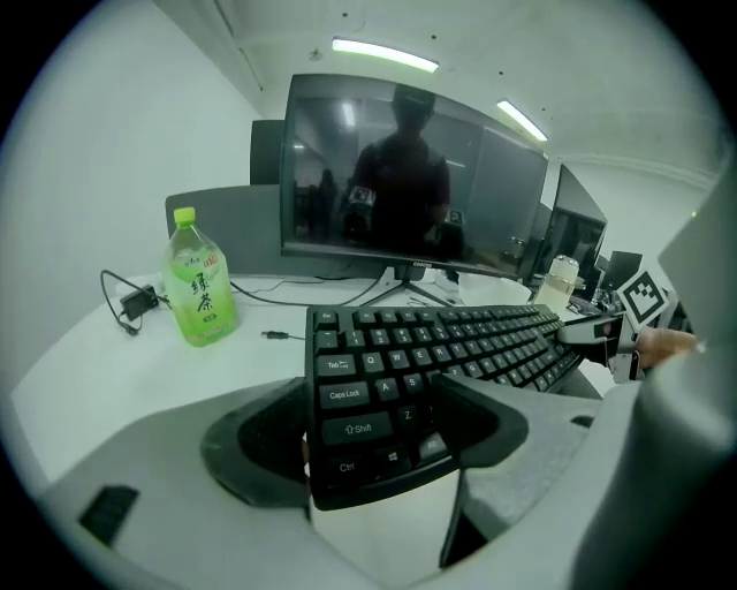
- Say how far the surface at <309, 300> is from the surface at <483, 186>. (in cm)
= 46.3
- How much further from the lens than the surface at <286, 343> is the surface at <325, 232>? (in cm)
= 6.8
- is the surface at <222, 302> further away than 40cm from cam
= No.
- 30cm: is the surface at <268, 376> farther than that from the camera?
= No.
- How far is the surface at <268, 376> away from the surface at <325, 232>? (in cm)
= 26.7
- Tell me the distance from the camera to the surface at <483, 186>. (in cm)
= 29.8
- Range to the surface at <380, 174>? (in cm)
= 28.2
